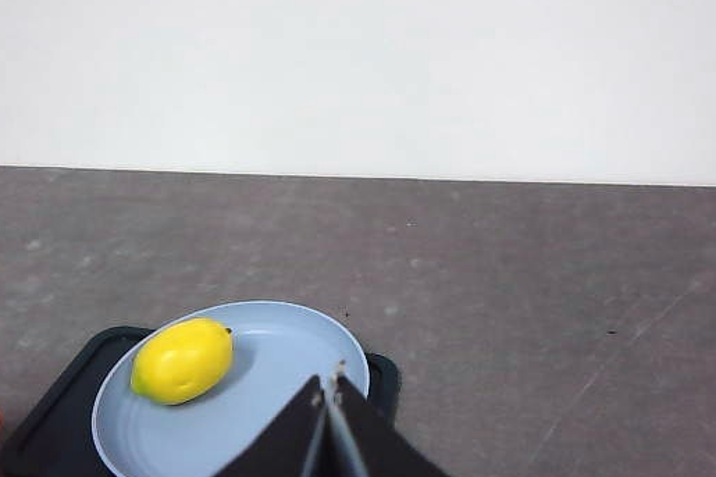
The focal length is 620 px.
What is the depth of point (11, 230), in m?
0.730
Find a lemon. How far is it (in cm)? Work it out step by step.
Position in the image: (182, 359)
Opposite edges: (131, 387), (231, 337)
Apparent span = sqrt((231 - 131)^2 + (387 - 337)^2) = 112 px
Actual span: about 7.9 cm
Depth = focal length * actual span / apparent span = 620 * 7.9 / 112 = 43.7 cm
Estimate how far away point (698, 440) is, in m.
0.433
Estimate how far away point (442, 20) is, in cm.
68.8
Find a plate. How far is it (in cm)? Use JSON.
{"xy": [237, 412], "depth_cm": 46.3}
